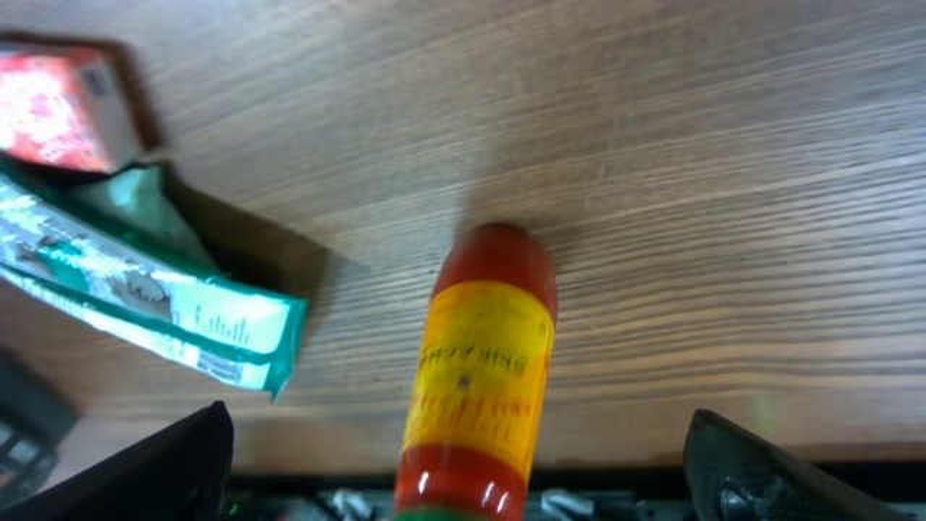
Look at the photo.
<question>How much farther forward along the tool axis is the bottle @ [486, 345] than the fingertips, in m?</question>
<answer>Estimated 0.076m.</answer>
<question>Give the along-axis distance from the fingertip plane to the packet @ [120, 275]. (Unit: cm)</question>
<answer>14.6cm more.</answer>
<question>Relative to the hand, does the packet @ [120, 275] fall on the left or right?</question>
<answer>Left for the packet @ [120, 275].</answer>
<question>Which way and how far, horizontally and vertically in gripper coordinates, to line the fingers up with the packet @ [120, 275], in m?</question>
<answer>Go 0.179m left and 0.039m down.</answer>
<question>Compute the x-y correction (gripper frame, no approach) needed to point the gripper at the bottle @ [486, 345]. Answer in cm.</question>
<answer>Go 1.0cm right and 3.2cm down.</answer>
